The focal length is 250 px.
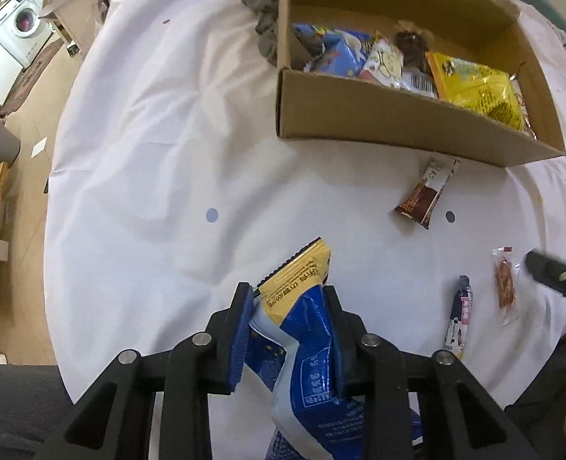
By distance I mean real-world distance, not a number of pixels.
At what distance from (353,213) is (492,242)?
0.448 ft

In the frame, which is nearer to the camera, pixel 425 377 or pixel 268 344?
pixel 425 377

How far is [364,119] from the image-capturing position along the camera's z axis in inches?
6.00

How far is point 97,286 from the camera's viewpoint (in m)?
0.152

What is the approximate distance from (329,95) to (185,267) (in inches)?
5.60

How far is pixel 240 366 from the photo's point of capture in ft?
0.250

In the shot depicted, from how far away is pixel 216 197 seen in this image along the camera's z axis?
0.169 metres

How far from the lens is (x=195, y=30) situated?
21.1 centimetres

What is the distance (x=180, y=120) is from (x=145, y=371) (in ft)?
0.601

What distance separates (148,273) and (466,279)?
23.2 cm

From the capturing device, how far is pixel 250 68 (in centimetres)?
19.7

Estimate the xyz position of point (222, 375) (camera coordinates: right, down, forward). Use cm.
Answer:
(-1.8, 4.4, 6.6)

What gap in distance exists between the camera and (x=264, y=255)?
16.2 centimetres

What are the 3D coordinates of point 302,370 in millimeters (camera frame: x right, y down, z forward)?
(7, 51, 81)

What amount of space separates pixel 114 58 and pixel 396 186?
337mm

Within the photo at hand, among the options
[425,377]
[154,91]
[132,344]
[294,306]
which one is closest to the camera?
[425,377]

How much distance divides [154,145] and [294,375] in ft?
0.613

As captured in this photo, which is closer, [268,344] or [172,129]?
[268,344]

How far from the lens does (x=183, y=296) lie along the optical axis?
155 mm

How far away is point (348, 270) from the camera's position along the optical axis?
160 millimetres

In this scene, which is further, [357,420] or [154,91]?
[154,91]

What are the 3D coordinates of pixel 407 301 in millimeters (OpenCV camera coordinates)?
(86, 49, 154)

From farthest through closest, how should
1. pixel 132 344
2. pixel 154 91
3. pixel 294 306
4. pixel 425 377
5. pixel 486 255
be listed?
1. pixel 154 91
2. pixel 486 255
3. pixel 132 344
4. pixel 294 306
5. pixel 425 377
